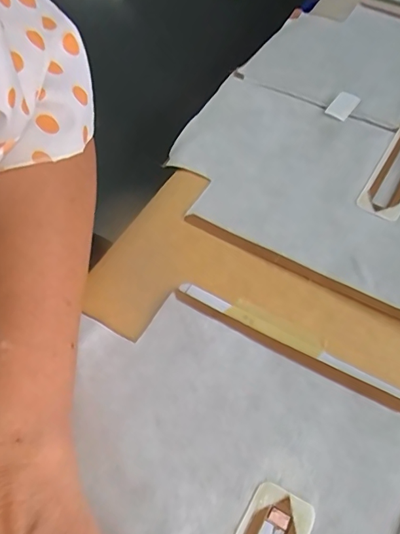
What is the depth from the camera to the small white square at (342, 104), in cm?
40.8
